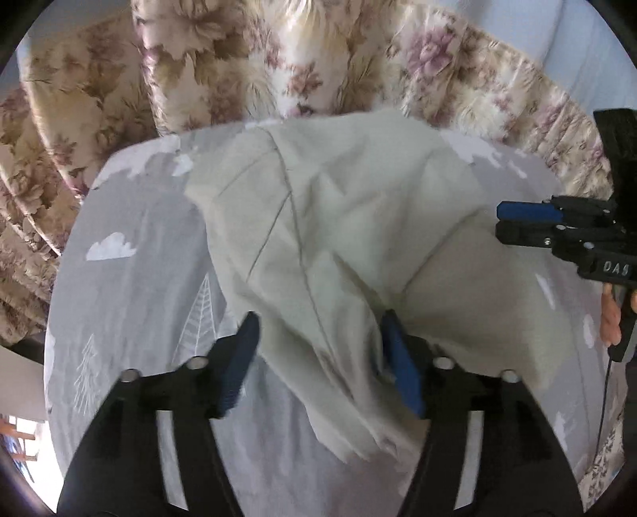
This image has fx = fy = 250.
How much distance separates the camera from the spot at (379, 412), in centimeters? Answer in JSON.
Answer:
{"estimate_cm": 9.2}
Depth reading at the spot at (257, 106), in centimeters? Answer in JSON.
Answer:
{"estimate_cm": 37.2}
Give me the depth of the spot at (294, 438). In centimeters, please. Answer in JSON.
Answer:
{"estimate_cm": 13.3}
